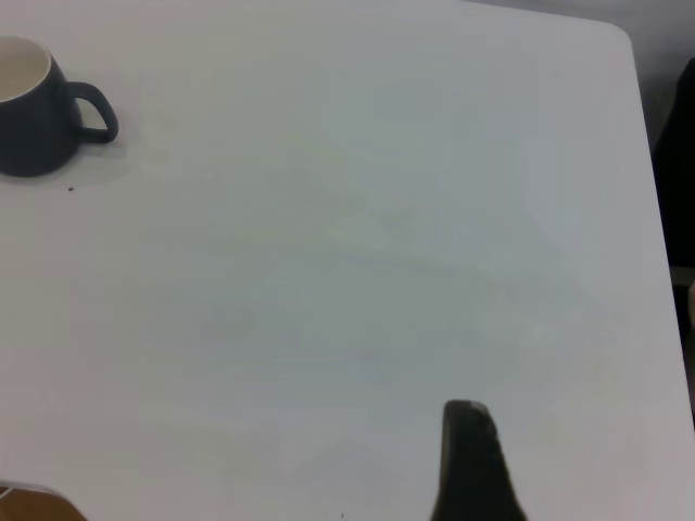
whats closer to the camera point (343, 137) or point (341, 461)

Point (341, 461)

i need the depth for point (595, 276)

549 millimeters

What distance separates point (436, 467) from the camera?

461 millimeters

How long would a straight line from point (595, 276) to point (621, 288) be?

22 millimeters

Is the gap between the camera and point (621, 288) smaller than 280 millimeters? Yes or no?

No

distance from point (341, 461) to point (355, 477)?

14 millimeters

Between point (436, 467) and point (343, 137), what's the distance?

305 millimeters

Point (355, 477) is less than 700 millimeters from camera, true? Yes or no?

Yes

